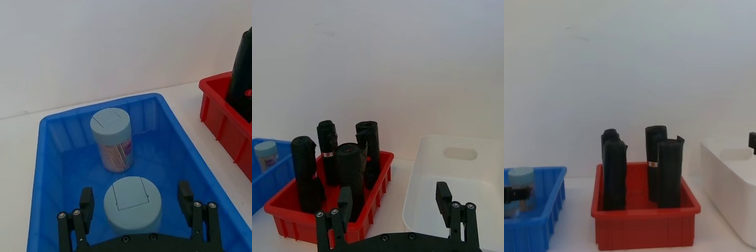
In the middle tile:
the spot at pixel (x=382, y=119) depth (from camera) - 60.0 centimeters
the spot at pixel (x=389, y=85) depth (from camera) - 55.5 centimeters
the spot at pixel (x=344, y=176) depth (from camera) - 34.2 centimeters
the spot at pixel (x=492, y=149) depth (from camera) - 46.5 centimeters
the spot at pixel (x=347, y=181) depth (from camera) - 34.5 centimeters
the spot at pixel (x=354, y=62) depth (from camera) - 56.4 centimeters
